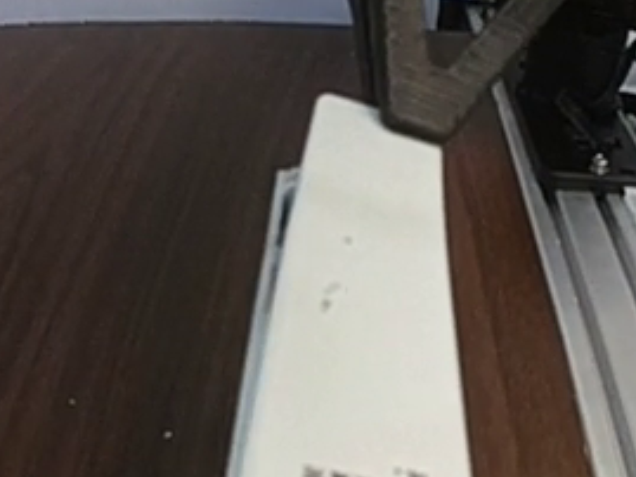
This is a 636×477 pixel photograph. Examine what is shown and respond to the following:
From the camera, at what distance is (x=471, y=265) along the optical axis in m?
0.37

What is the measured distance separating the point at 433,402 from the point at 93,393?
0.22 m

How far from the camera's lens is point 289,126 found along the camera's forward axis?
0.48 meters

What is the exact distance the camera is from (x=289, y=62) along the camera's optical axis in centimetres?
56.9

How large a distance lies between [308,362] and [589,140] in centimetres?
37.5

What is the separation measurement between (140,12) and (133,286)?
42.7 cm

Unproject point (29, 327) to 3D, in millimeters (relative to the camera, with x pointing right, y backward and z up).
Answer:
(-124, -325, -37)

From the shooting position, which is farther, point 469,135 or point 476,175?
point 469,135

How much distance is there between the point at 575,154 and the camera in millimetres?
442

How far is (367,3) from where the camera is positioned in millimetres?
175

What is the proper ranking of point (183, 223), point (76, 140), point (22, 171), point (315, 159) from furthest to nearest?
point (76, 140)
point (22, 171)
point (183, 223)
point (315, 159)

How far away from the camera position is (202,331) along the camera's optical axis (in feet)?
1.07

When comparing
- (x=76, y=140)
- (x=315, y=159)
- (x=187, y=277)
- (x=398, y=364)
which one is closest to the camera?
(x=398, y=364)

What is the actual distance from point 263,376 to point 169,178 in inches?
13.23

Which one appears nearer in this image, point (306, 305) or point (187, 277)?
point (306, 305)

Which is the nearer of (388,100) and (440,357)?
(440,357)

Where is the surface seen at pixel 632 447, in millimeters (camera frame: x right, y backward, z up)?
(118, -276, -77)

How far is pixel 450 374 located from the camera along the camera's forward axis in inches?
4.48

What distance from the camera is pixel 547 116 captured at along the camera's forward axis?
0.47 metres

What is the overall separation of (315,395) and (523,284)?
271 mm

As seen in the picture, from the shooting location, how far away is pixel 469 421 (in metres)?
0.29

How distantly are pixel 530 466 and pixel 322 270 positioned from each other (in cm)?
17.7

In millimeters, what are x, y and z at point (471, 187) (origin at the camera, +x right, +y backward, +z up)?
(84, -430, 28)
